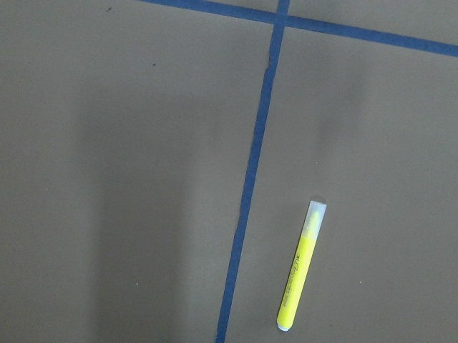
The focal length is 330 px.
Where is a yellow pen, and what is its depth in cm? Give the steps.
Position in the image: (315, 214)
Edge pixels: (282, 329), (318, 202)
Span in the image = √((318 − 282)² + (329 − 202)²) = 132 px
Actual span ≈ 13.4 cm
Depth = focal length × actual span / span in the image = 330 × 13.4 / 132 = 33.5 cm
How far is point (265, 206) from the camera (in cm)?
32.5
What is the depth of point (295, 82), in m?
0.31
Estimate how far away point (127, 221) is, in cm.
33.0
